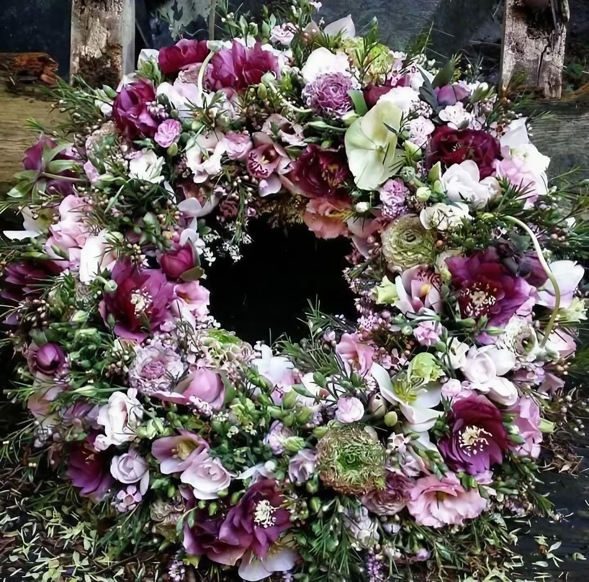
Operator: Along whichever side is longest, how long is the dark maroon bloom at column 488, row 288?
Robot: Probably 0.078 meters.
Operator: how long is the thing, the pink carnation at column 443, row 501
Robot: 0.061 meters, roughly.
Operator: Roughly how long would you say the white hellebore flower at column 373, row 145 is?
Robot: About 0.075 meters.
